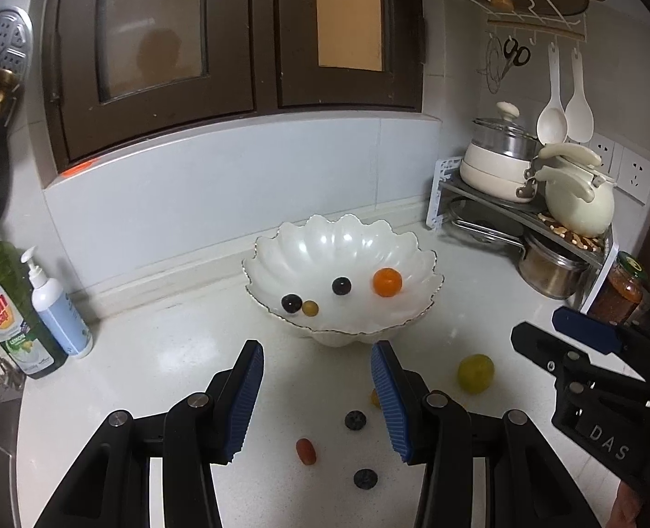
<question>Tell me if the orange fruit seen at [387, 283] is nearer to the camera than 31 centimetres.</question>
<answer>No</answer>
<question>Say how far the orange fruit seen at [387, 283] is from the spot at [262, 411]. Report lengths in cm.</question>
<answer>24.8 centimetres</answer>
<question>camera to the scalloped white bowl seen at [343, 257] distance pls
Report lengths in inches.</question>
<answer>19.8 inches</answer>
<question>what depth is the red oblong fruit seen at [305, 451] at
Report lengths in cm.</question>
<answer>23.1 centimetres</answer>
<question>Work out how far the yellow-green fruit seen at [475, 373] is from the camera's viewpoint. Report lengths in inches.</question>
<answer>10.8 inches</answer>
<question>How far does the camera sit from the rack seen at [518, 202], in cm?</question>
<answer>44.6 centimetres</answer>
